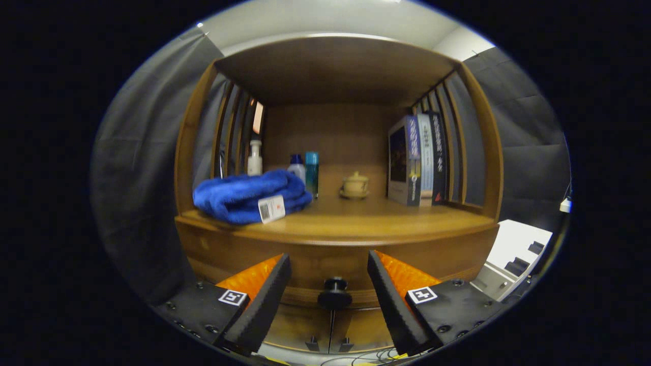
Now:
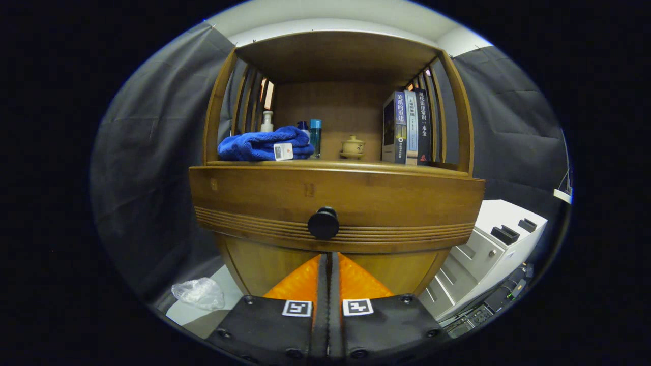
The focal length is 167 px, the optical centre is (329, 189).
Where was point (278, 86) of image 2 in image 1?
[268, 108]
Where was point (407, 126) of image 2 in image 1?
[422, 160]
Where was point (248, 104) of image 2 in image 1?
[231, 132]
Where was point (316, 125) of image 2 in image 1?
[313, 160]
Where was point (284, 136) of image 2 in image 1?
[271, 188]
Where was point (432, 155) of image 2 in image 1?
[448, 193]
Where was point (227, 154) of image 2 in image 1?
[202, 210]
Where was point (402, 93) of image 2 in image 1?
[414, 119]
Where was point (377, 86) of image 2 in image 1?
[381, 107]
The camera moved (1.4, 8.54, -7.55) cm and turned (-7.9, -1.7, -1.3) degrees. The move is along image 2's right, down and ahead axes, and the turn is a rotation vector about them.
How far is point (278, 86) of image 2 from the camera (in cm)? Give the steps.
Match in image 1: (268, 108)
Lens distortion: too large to triangulate
Depth by eye ≈ 58.9 cm
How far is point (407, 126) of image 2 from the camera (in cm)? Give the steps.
Match in image 1: (422, 160)
Lens distortion: too large to triangulate
Depth by eye ≈ 41.2 cm
